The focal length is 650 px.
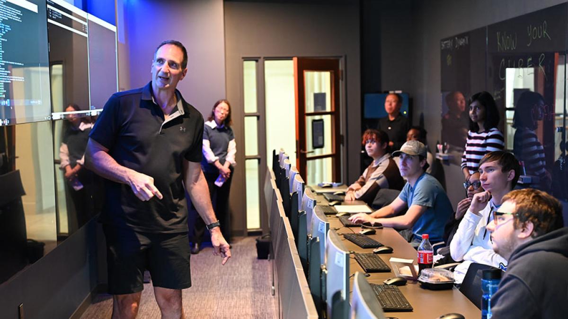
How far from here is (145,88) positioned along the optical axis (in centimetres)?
326

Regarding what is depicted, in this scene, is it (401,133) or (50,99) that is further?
(401,133)

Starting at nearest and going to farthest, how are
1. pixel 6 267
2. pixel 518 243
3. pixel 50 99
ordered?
pixel 518 243
pixel 6 267
pixel 50 99

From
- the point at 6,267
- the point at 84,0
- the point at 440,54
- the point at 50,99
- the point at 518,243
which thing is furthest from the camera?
the point at 440,54

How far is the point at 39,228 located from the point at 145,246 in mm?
745

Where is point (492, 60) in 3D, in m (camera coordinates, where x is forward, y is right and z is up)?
(6.26, 2.01, 0.96)

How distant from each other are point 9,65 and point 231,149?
14.6 ft

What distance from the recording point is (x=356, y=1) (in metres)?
8.13

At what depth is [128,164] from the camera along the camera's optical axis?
3.17 metres

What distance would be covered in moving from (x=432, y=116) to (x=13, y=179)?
234 inches

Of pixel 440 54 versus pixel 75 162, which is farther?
pixel 440 54

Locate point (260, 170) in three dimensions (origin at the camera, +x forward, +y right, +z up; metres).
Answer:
(8.05, -0.29, -0.14)

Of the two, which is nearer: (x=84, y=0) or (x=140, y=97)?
(x=140, y=97)

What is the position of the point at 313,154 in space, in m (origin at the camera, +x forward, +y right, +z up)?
(8.05, 0.36, 0.06)

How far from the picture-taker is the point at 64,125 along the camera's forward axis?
4.13 metres

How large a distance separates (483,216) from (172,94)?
184 cm

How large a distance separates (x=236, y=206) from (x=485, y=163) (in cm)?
466

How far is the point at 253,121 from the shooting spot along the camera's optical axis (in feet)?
26.3

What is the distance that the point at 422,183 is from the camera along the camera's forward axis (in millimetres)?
4672

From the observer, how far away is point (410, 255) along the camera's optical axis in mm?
3707

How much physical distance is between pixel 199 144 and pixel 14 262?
42.8 inches

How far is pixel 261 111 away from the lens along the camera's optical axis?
313 inches

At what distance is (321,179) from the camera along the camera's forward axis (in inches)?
326
